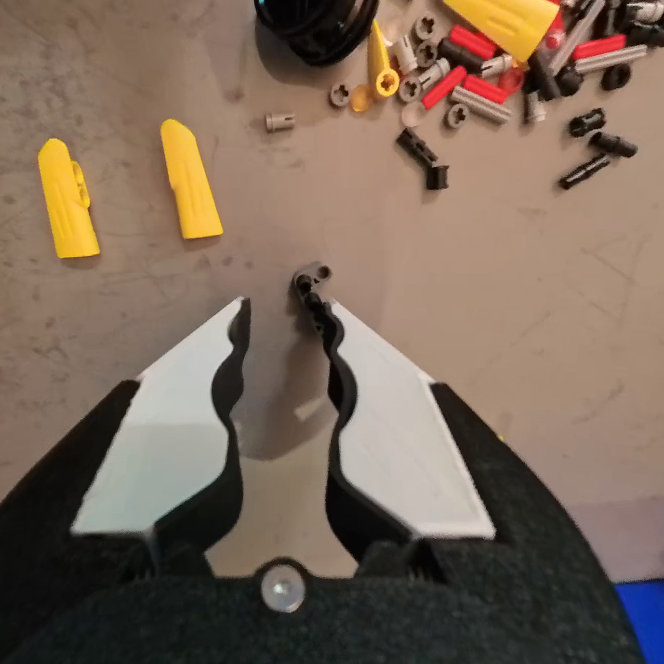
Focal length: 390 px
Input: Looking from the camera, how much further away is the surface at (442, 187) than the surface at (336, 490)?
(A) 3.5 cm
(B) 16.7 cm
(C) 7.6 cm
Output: (C) 7.6 cm
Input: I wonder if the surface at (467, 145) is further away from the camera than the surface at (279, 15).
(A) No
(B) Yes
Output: (B) Yes
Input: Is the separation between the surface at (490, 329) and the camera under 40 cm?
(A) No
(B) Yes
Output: (B) Yes
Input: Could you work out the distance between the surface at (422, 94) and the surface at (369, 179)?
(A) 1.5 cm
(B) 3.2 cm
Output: (B) 3.2 cm
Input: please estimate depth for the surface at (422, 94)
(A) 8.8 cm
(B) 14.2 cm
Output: (B) 14.2 cm
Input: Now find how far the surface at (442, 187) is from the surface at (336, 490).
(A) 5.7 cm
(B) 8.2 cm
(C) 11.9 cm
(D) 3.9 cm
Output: (C) 11.9 cm
